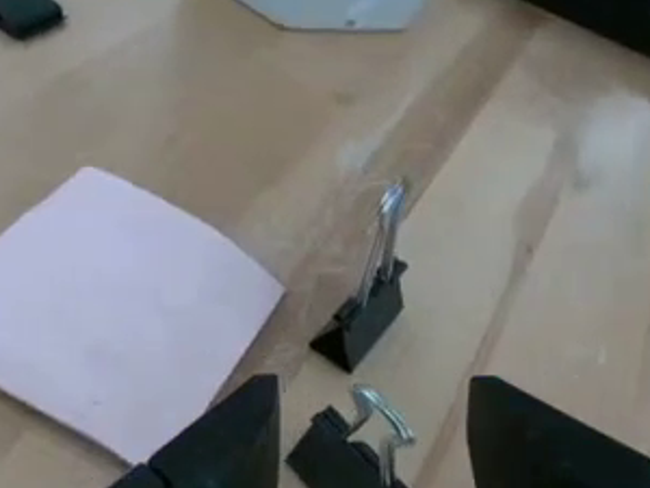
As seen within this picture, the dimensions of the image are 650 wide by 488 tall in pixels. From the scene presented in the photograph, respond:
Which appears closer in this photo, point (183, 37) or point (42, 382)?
point (42, 382)

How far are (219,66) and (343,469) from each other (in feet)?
0.620

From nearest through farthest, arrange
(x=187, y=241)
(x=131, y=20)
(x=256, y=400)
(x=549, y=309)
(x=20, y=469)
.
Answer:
(x=256, y=400), (x=20, y=469), (x=187, y=241), (x=549, y=309), (x=131, y=20)

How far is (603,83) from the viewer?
0.369 metres

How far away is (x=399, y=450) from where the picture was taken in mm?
187

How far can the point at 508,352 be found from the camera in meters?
0.221

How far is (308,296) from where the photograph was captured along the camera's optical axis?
0.713ft

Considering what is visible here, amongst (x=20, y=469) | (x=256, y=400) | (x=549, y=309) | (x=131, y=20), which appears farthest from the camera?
(x=131, y=20)

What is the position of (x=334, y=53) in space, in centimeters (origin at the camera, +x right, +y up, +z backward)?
(0.4, 8.7, -32.5)

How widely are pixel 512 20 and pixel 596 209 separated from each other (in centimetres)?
15.3

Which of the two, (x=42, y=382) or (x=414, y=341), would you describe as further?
(x=414, y=341)

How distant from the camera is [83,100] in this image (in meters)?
0.258

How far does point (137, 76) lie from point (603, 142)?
20.8cm

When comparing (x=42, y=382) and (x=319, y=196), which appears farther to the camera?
(x=319, y=196)

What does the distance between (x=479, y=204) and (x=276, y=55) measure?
0.370 ft

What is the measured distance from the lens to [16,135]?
9.31 inches

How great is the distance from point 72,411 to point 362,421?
0.071m

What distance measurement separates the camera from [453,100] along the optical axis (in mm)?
321

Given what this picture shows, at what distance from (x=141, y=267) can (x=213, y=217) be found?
0.040 m

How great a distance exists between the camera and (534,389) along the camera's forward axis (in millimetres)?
213

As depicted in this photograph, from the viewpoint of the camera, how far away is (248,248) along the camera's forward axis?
8.89 inches

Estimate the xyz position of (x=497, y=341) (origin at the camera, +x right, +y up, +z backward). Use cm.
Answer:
(5.5, -3.1, -22.3)

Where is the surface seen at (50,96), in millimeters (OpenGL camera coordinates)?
(-101, 54, -256)
